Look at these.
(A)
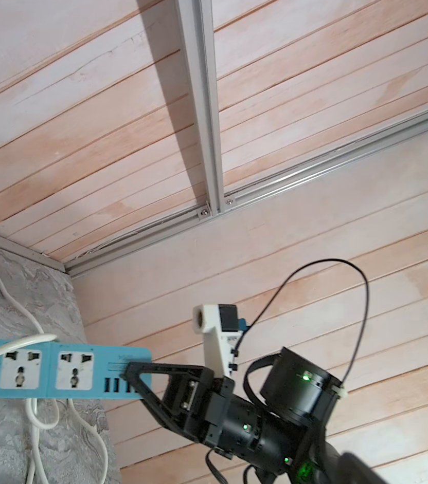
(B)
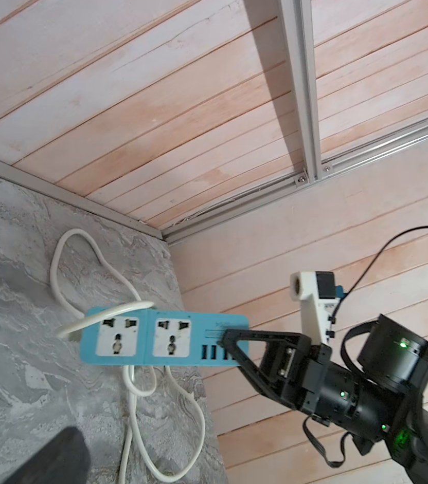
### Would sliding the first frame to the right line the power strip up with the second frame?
yes

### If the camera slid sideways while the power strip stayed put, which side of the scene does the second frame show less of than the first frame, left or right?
right

